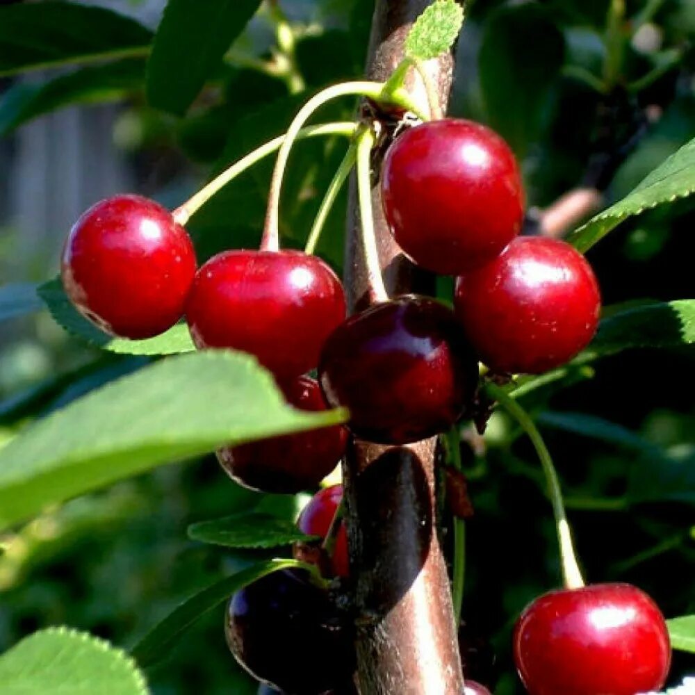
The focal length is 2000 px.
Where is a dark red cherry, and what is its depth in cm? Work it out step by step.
Pixel: (267, 306)
Endpoints: (189, 297), (343, 316)
Span in pixels = √((343 − 189)² + (316 − 297)²) = 155 px
Physical span ≈ 1.8 cm
Depth = focal length × physical span ÷ span in pixels = 2000 × 1.8 ÷ 155 = 23.2 cm
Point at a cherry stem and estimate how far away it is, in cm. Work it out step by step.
Pixel: (552, 486)
Endpoints: (495, 384), (582, 586)
Span in pixels = √((582 − 495)² + (586 − 384)²) = 220 px
Physical span ≈ 2.9 cm
Depth = focal length × physical span ÷ span in pixels = 2000 × 2.9 ÷ 220 = 26.4 cm
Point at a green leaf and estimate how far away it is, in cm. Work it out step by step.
Pixel: (197, 611)
Endpoints: (133, 655), (290, 559)
Span in pixels = √((290 − 133)² + (655 − 559)²) = 184 px
Physical span ≈ 2.4 cm
Depth = focal length × physical span ÷ span in pixels = 2000 × 2.4 ÷ 184 = 26.1 cm
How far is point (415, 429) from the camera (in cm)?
23.4
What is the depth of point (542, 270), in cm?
23.9
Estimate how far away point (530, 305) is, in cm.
23.6
